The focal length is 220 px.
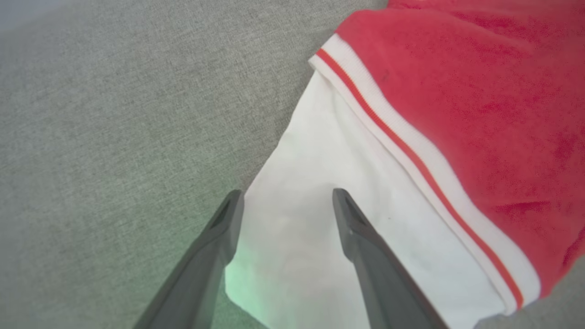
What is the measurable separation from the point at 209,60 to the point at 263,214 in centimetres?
9.8

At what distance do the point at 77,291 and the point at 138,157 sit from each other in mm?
75

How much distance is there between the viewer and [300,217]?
107 millimetres

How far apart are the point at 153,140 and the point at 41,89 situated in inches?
3.39

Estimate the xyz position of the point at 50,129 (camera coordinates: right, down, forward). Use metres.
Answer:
(-0.142, -0.017, 0.127)

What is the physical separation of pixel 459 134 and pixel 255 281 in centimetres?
12.8

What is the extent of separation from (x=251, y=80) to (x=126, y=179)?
3.51 inches

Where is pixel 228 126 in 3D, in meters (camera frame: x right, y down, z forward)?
(-0.035, -0.017, 0.128)

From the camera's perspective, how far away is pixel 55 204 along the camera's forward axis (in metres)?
0.118

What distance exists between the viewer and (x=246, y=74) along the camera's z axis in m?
0.135

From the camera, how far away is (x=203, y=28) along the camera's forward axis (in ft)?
0.467

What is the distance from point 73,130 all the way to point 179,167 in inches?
2.73

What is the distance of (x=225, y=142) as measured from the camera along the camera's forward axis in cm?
12.6

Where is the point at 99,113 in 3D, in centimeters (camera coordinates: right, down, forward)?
(-11.2, -2.6, 12.9)

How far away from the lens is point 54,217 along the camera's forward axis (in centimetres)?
11.7

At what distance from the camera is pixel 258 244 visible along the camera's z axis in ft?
0.363

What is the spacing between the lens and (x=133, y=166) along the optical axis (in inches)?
4.83

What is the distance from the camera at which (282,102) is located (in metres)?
0.131
